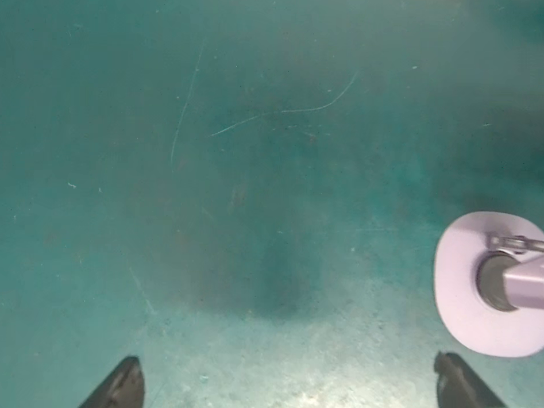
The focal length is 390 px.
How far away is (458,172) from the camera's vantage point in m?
0.255

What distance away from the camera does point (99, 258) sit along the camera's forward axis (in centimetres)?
25.3

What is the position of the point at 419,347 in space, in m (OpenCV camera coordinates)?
(0.092, 0.082, 0.247)

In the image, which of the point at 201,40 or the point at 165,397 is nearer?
the point at 165,397

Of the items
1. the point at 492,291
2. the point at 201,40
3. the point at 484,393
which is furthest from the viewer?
the point at 201,40

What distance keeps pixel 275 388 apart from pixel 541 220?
0.200m

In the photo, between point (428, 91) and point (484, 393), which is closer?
point (484, 393)

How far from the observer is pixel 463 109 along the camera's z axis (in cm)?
25.8

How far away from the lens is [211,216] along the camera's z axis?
10.01 inches

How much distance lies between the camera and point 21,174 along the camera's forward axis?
0.257 meters

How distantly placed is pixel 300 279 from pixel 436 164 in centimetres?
11.6

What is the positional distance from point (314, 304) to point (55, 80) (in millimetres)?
223

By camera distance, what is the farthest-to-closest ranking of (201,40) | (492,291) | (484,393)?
(201,40), (492,291), (484,393)

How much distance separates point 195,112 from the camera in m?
0.260

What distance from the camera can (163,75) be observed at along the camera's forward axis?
262mm

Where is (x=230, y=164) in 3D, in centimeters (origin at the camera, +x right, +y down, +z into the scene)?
(-2.7, -2.6, 25.7)

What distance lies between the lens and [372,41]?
0.863 ft

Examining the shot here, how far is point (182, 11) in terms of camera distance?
0.871 feet

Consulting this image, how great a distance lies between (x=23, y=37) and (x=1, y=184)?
0.097m

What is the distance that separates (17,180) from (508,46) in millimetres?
348

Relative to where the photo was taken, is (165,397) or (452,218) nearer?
(165,397)

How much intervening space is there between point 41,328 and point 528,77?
1.173ft

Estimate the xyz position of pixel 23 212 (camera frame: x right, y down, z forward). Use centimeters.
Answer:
(-15.9, 0.4, 25.5)
